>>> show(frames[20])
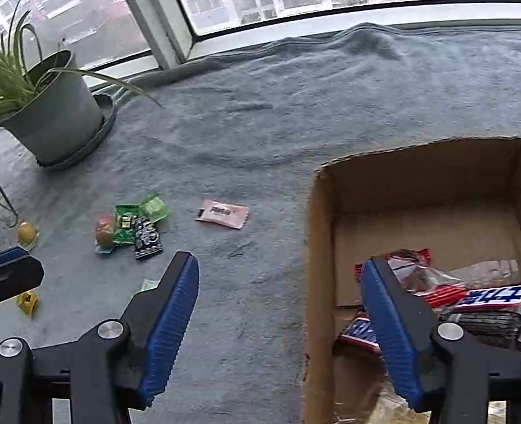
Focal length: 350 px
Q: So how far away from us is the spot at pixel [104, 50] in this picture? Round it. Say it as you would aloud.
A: Fifty-three centimetres
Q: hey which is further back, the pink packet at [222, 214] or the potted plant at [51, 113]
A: The potted plant
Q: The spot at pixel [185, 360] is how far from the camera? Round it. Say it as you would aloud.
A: Twenty-six centimetres
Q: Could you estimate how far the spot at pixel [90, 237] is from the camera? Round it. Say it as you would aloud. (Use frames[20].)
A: Thirty-six centimetres
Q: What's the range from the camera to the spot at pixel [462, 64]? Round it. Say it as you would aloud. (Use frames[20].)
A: Thirty-four centimetres
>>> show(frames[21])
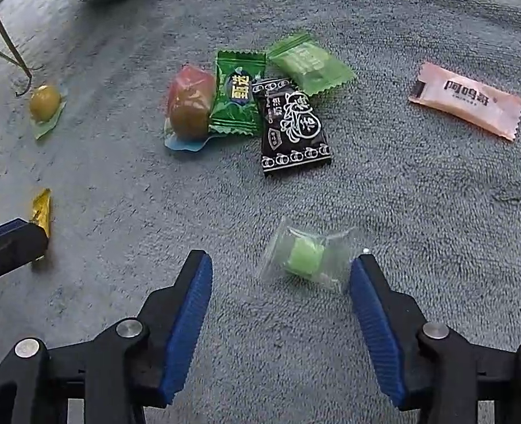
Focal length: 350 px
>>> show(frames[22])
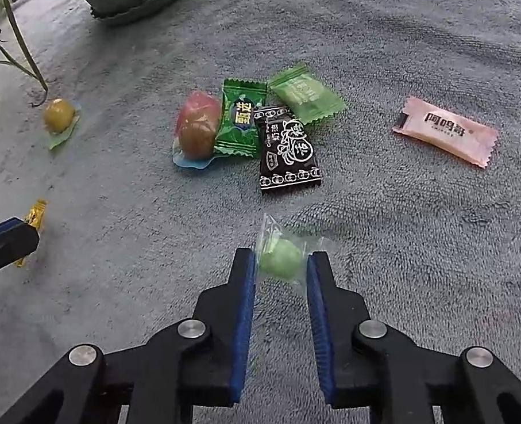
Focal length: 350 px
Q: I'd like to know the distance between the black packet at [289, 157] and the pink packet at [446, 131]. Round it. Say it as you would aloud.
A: Eight centimetres
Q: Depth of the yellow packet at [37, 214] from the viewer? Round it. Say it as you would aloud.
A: Twenty-one centimetres
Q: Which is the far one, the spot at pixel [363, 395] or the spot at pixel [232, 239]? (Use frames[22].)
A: The spot at pixel [232, 239]
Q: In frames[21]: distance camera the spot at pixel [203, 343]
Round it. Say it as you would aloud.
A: Fourteen centimetres
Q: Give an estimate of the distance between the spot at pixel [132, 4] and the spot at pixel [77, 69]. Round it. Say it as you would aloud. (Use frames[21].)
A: Seven centimetres
